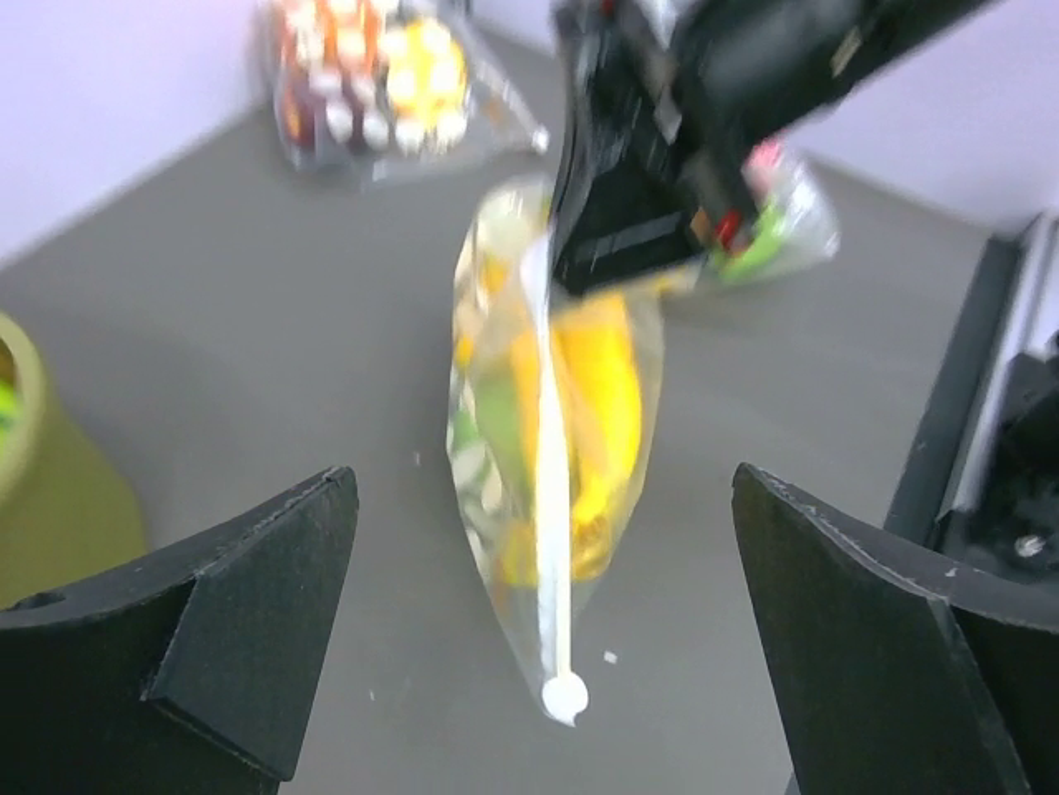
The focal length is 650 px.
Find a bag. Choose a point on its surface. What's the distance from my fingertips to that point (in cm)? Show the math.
Where the fingertips would meet: pixel (542, 482), depth ≈ 14.9 cm
Bag: pixel (388, 86), depth ≈ 62.4 cm
Forward = object depth − fingertip depth = 62.4 − 14.9 = 47.5 cm
Right of the fingertips ≈ -14.7 cm
Down from the fingertips ≈ -32.2 cm
Distance = √(forward² + right² + down²) = √(47.5² + (-14.7)² + (-32.2)²) = 59.2 cm
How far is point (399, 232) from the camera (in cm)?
58.1
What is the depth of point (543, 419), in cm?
25.3
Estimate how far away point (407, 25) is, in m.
0.62
